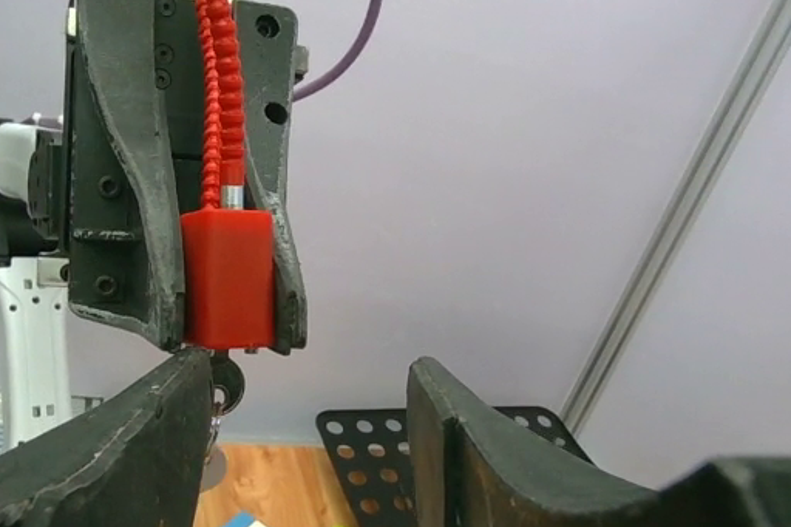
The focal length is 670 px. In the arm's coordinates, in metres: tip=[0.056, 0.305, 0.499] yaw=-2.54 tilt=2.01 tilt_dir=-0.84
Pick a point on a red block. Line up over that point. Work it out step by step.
Red block: at (227, 234)
Spot straight below the gripper: (306, 363)
Offset right in the picture ≈ -0.023 m
Offset up in the picture ≈ 0.006 m
Picture right, in the arm's axes = (cos(yaw), sin(yaw)) = (cos(-2.54), sin(-2.54)) = (-0.824, -0.566)
Picture up, in the arm's axes = (-sin(yaw), cos(yaw)) = (0.566, -0.824)
Move = offset right × picture right + offset up × picture up = -0.023 × (-0.824, -0.566) + 0.006 × (0.566, -0.824) = (0.022, 0.008) m
New position = tip + move = (0.056, 0.305) + (0.022, 0.008) = (0.078, 0.313) m
Length of the move = √(0.022² + 0.008²) = 0.023 m
Lined up before moving (within 0.02 m)? 0.023 ≥ 0.02, so no
